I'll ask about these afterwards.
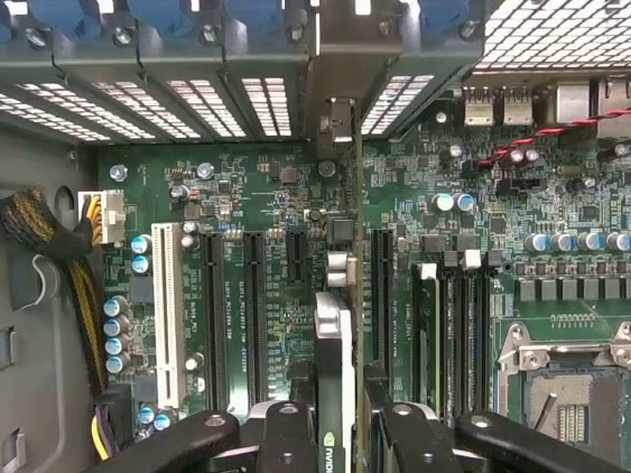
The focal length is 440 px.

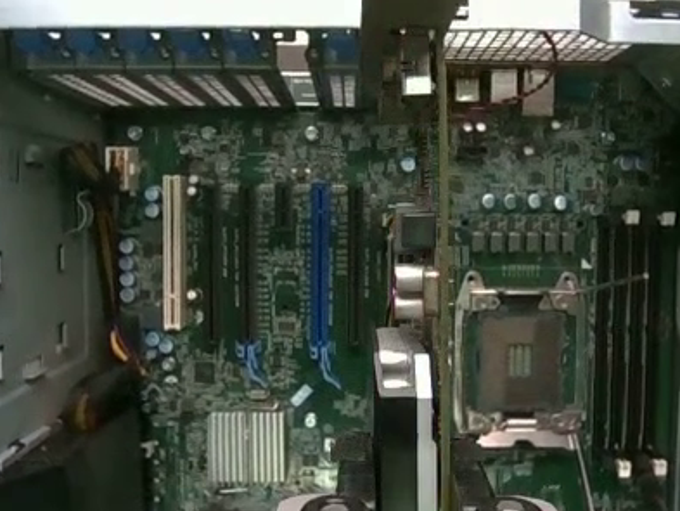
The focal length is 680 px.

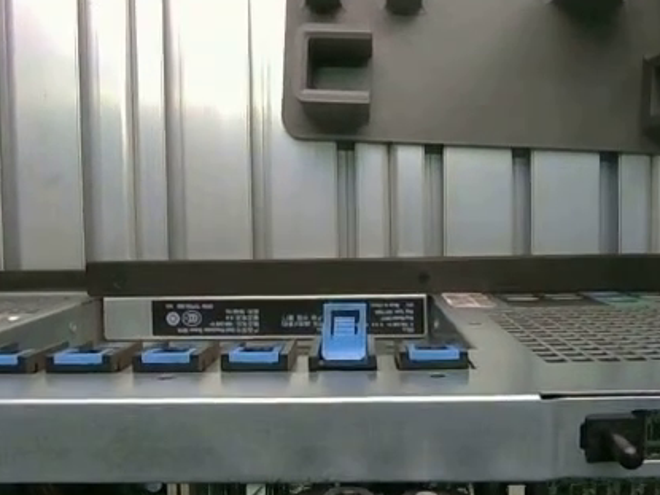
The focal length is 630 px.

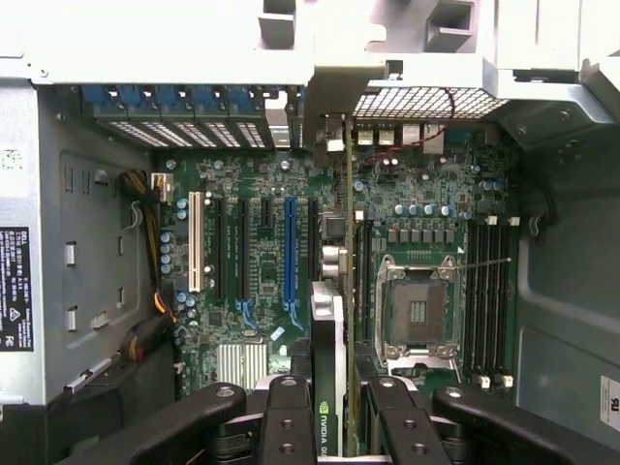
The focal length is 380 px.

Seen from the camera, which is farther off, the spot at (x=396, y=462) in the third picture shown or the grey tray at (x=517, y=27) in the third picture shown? the grey tray at (x=517, y=27) in the third picture shown
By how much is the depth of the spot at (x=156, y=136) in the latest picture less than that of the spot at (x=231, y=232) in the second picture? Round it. 11 cm
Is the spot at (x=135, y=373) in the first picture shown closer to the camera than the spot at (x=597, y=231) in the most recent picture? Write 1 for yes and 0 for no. 1
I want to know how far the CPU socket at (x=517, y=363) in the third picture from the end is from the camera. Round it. 39 cm
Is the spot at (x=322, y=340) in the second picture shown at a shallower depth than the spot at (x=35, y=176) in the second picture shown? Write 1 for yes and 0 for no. 0
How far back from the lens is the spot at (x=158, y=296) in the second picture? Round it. 39 cm
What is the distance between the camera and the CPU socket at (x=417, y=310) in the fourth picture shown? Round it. 34 cm
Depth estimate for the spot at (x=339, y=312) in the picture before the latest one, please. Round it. 17 cm
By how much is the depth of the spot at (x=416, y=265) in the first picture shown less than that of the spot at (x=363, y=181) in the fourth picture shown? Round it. 13 cm
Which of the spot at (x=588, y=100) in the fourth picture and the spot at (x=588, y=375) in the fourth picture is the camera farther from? the spot at (x=588, y=375) in the fourth picture
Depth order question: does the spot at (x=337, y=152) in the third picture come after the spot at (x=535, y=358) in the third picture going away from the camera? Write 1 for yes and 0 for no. 1
